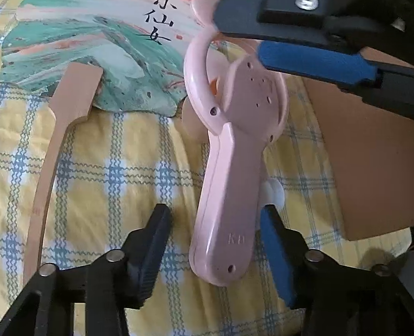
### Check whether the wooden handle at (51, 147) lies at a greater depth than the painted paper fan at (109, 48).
Nope

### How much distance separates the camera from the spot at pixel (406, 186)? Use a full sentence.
From the lens, the spot at pixel (406, 186) is about 13.3 centimeters away.

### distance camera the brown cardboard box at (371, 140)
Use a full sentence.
The distance from the camera to the brown cardboard box at (371, 140) comes out to 16.4 centimeters.

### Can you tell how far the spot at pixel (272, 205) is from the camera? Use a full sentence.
The scene depth at the spot at pixel (272, 205) is 11.6 centimeters.

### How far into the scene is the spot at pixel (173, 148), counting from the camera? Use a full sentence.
In this image, the depth of the spot at pixel (173, 148) is roughly 14.3 centimeters.

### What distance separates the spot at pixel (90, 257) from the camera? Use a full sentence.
From where the picture was taken, the spot at pixel (90, 257) is about 10.3 centimeters away.

